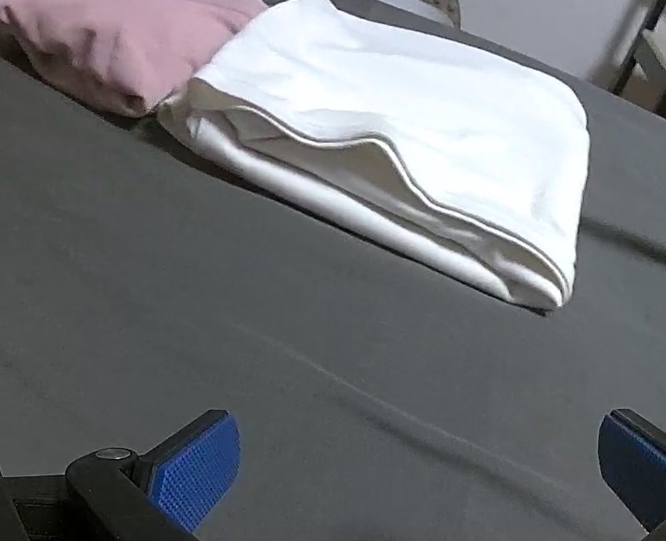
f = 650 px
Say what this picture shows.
A folded white cloth item lies beside a pink fabric item on a dark grey surface, with two blue-padded gripper fingers in the foreground.

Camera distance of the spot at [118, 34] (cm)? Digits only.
32.0

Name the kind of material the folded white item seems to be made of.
Soft fabric

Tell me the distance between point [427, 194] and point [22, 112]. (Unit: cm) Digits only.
21.5

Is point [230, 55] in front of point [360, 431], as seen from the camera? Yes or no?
No

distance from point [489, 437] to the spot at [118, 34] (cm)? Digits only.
27.2

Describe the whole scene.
A dark grey, slightly wrinkled fabric-like surface fills most of the view, with a folded white cloth item near the top and a pink fabric item to its left. Two black gripper fingers with textured blue pads reach in from the bottom corners, with nothing held between them. A pale background and parts of other objects are visible along the top edge.

